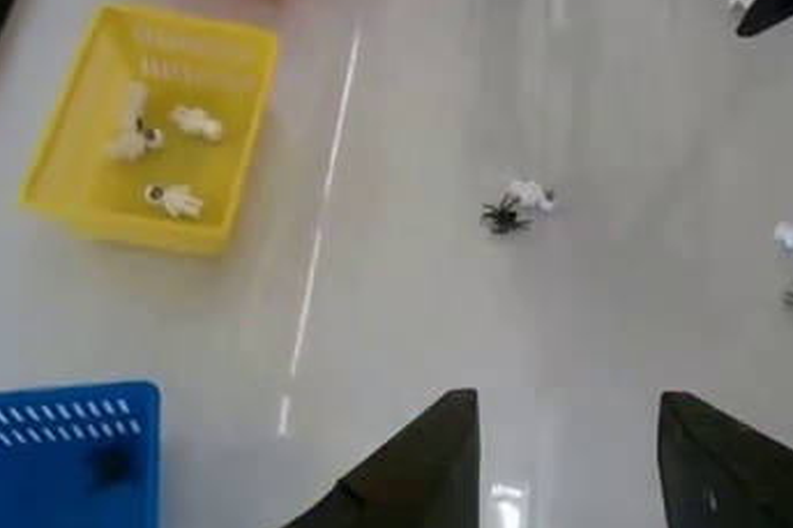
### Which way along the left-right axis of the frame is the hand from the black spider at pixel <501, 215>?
right

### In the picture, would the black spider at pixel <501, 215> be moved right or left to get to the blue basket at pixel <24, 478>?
left

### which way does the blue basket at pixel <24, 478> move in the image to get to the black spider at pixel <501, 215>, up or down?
up

